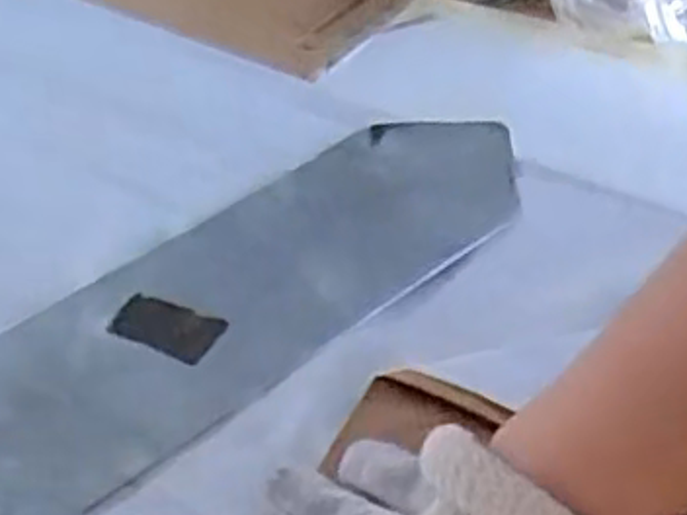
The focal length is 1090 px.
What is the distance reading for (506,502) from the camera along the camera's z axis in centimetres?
25.0

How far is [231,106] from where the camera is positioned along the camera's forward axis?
1.759 ft

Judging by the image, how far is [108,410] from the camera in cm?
41.5

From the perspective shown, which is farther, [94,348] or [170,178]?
[170,178]

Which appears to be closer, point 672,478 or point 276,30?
point 672,478

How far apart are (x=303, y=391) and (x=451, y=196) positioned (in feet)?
0.43

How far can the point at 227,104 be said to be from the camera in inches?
21.18

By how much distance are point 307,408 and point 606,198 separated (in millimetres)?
173

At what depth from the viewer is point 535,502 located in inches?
9.80

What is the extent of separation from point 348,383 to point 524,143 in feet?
0.54

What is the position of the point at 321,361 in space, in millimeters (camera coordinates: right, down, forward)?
(-9, 41, 424)

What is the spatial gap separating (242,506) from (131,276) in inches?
4.88

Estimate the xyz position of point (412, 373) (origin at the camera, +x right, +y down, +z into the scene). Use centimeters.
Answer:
(2.5, 4.3, 40.5)

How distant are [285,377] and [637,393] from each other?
168mm

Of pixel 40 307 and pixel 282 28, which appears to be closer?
pixel 40 307

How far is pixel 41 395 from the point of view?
0.42 meters

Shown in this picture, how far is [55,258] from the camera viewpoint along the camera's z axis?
475 mm

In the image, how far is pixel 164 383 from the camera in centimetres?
42.4

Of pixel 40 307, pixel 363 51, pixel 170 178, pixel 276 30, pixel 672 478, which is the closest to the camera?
pixel 672 478

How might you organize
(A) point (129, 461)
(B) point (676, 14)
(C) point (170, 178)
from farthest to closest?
(B) point (676, 14), (C) point (170, 178), (A) point (129, 461)

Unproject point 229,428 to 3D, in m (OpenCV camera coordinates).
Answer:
(-0.043, 0.064, 0.405)

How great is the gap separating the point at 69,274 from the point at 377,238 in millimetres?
135

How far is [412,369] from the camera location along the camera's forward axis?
420 millimetres
